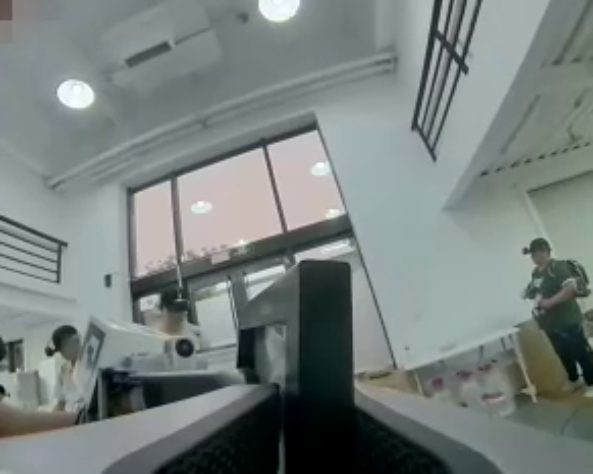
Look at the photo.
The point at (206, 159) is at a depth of 4.89 meters.
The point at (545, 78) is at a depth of 1.88 meters.
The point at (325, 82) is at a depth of 4.30 meters.
